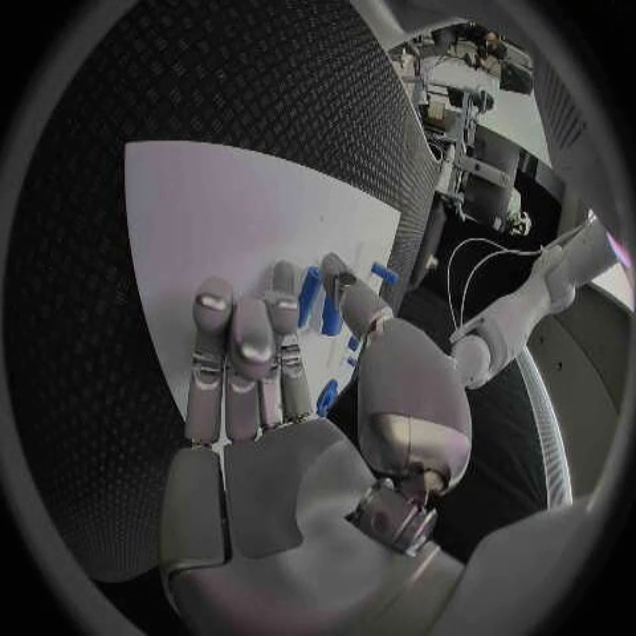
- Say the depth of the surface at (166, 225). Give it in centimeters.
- about 6.8 cm
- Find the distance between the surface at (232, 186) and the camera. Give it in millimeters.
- about 87 mm
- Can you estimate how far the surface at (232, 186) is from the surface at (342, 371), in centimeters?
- about 36.0 cm
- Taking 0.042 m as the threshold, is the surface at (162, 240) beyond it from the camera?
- yes
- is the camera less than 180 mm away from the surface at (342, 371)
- no
